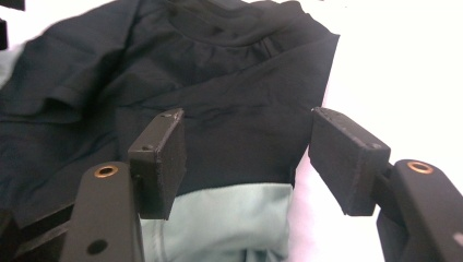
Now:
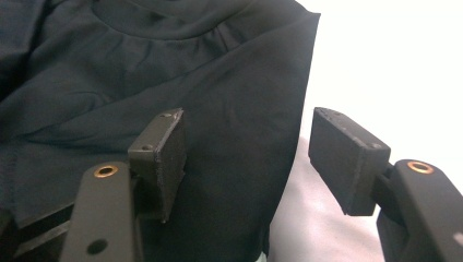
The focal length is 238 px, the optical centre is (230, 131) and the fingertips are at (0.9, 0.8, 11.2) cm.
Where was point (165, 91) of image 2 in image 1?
[225, 81]
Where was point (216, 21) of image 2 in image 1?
[262, 35]
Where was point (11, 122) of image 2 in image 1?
[117, 95]
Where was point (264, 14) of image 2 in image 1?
[299, 33]
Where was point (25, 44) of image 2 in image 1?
[121, 43]
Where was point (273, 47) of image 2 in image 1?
[303, 56]
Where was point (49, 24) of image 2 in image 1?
[138, 30]
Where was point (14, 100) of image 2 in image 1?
[120, 81]
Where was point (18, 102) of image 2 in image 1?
[122, 82]
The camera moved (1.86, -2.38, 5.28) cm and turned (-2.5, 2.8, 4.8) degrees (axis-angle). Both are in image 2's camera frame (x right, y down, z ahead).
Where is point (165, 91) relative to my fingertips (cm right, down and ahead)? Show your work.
Match in image 1: (225, 81)
Lens distortion: small
With the camera's turn undone = (225, 81) rotated by (2.5, -2.8, -4.8) degrees = (209, 71)
Shift in x = 209 − 165 = 44 px
Pixels from centre = 209 − 230 = -21 px
Depth = (focal length × move right − pixels from centre × move ahead) / shift = (238 × 1.86 − (-21) × 5.28) / 44 = (442.68 − (-110.88)) / 44 = 553.56 / 44 = 12.6 cm
Right of the camera = (x − centre x) × depth / focal length = (165 − 230) × 12.6 / 238 = -3.4 cm
Down from the camera = (y − centre y) × depth / focal length = (91 − 131) × 12.6 / 238 = -2.1 cm
Offset = (right, down, depth) − fingertips = (-3.4, -2.1, 12.6) − (0.9, 0.8, 11.2) = (-4.3, -2.9, 1.4) cm
Would the fingertips close on that exact spot? no
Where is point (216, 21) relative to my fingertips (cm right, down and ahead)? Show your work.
Match in image 1: (262, 35)
Lens distortion: small
With the camera's turn undone = (262, 35) rotated by (2.5, -2.8, -4.8) degrees = (242, 21)
Shift in x = 242 − 216 = 26 px
Pixels from centre = 242 − 230 = 12 px
Depth = (focal length × move right − pixels from centre × move ahead) / shift = (238 × 1.86 − 12 × 5.28) / 26 = (442.68 − 63.36) / 26 = 379.32 / 26 = 14.6 cm
Right of the camera = (x − centre x) × depth / focal length = (216 − 230) × 14.6 / 238 = -0.9 cm
Down from the camera = (y − centre y) × depth / focal length = (21 − 131) × 14.6 / 238 = -6.7 cm
Offset = (right, down, depth) − fingertips = (-0.9, -6.7, 14.6) − (0.9, 0.8, 11.2) = (-1.8, -7.5, 3.4) cm
Would the fingertips close on that exact spot? no
